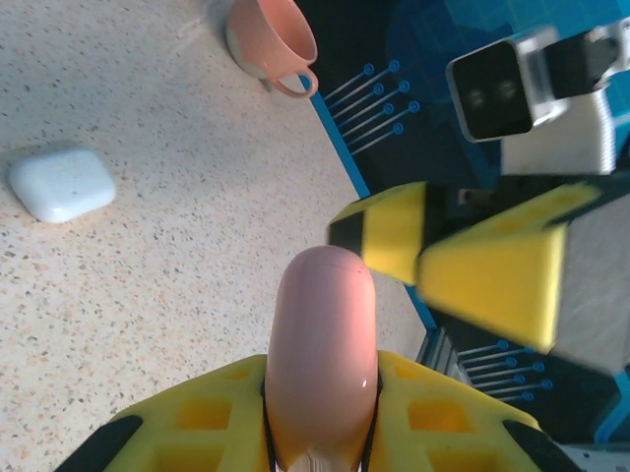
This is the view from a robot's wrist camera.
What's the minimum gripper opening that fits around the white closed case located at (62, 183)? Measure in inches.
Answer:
Just about 2.2 inches.
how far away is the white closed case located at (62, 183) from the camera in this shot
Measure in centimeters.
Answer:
Close to 24.2 centimeters.
